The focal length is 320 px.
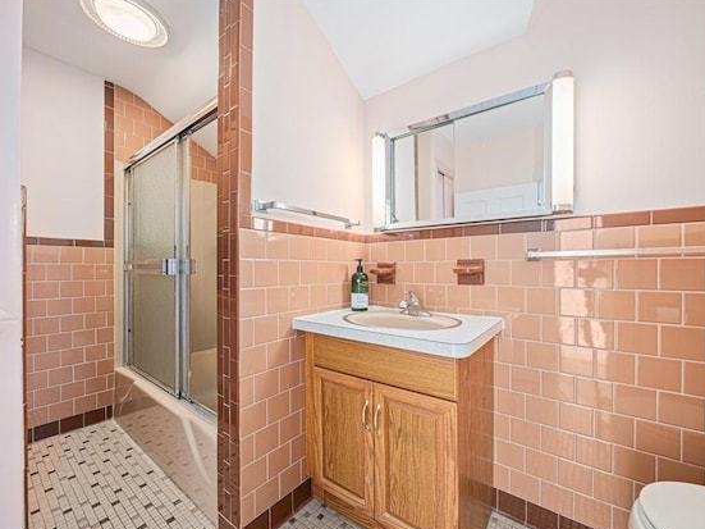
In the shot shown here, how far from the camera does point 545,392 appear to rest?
1.19 m

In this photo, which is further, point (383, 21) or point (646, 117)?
point (383, 21)

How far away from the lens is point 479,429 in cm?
114

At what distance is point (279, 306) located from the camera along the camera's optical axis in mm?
1304

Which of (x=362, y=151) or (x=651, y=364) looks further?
(x=362, y=151)

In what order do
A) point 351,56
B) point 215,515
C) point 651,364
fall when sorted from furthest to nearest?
point 351,56, point 215,515, point 651,364

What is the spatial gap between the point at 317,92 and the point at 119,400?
2.24 metres

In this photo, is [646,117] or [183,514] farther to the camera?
[183,514]

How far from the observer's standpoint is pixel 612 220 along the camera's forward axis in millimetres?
1070

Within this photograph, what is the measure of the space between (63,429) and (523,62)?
3125 mm

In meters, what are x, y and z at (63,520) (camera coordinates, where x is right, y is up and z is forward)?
(-1.17, -1.04, 1.35)

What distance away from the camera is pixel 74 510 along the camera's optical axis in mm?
1410

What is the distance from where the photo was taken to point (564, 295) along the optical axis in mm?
1147

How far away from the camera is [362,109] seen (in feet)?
5.79

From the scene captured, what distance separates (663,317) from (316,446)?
1.34 metres

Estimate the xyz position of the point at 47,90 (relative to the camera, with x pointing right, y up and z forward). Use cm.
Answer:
(-177, 101, 197)

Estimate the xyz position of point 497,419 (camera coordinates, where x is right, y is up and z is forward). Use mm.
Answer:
(607, -647, 1297)

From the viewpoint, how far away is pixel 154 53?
1810 mm

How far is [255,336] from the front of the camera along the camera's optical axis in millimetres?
1212

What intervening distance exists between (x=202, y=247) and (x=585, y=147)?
191 centimetres

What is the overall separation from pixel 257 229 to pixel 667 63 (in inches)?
58.9

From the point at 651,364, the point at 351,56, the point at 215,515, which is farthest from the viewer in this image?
the point at 351,56

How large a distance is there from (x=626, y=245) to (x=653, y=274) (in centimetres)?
12
